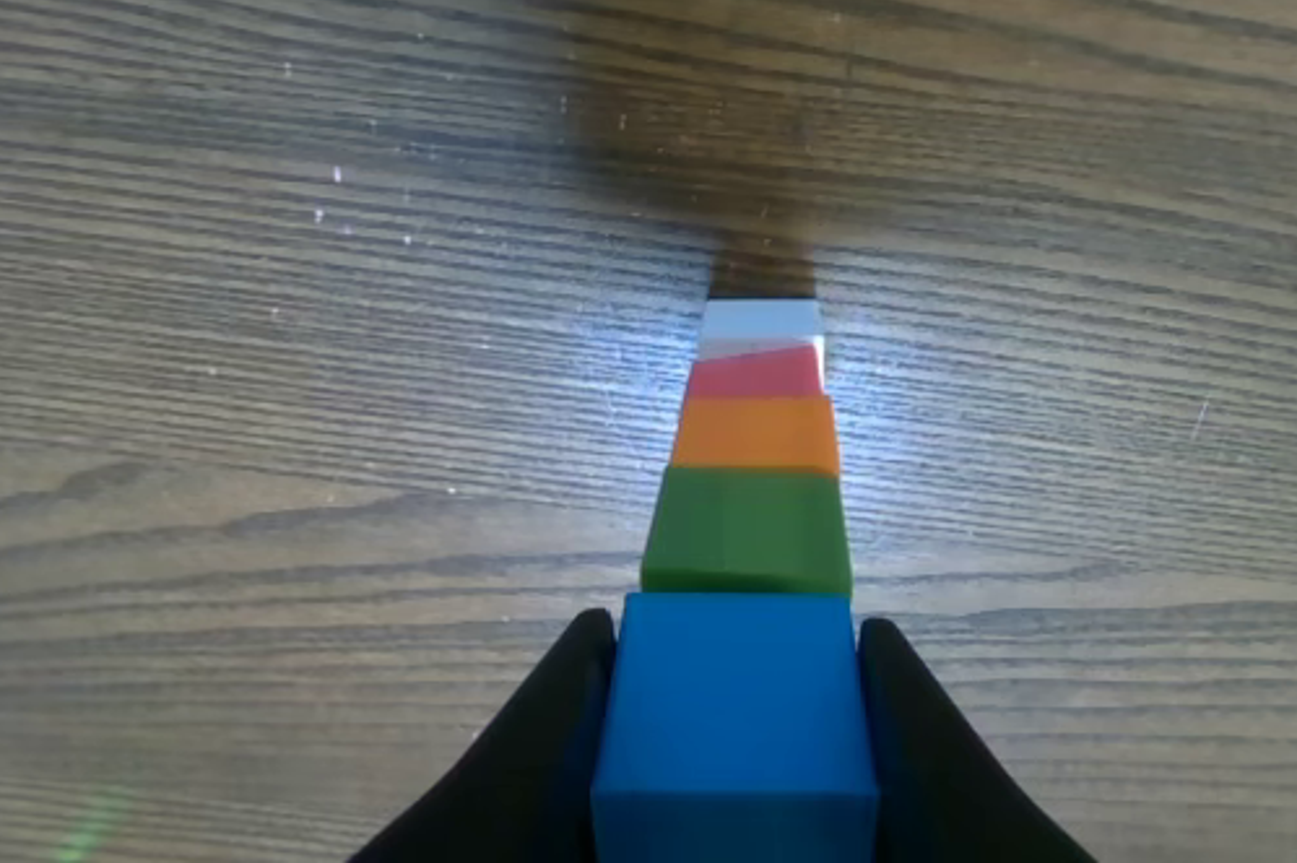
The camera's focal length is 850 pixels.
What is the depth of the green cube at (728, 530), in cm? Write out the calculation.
Actual span ≈ 2.6 cm
Edges: (649, 528), (847, 534)
Span in the image = √((847 − 649)² + (534 − 528)²) = 198 px
Depth = focal length × actual span / span in the image = 850 × 2.6 / 198 = 11.2 cm
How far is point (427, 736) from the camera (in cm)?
25.3
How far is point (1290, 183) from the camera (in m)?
0.18
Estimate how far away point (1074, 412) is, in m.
0.20
